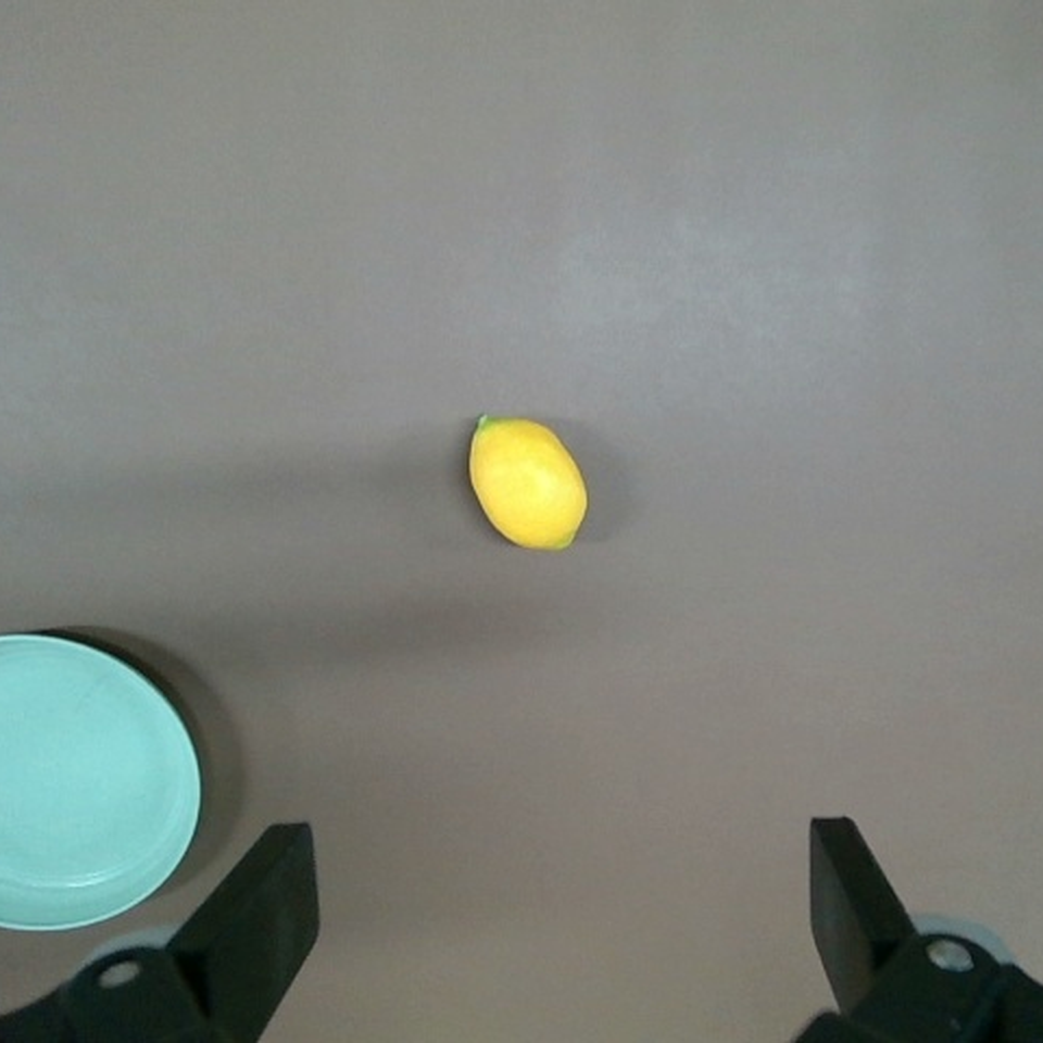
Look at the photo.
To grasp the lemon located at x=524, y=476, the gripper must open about 6.6 cm.
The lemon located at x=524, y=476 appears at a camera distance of 48.9 cm.
